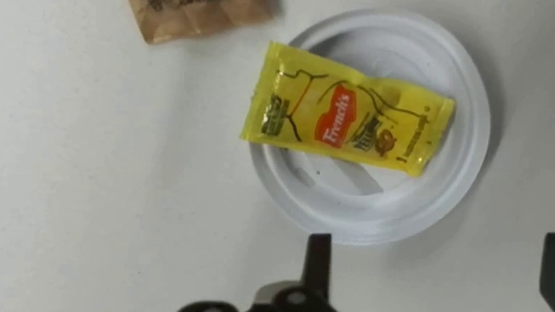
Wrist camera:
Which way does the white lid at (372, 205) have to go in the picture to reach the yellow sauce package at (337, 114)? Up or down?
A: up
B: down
A
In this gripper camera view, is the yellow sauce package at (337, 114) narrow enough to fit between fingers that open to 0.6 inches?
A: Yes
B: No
B
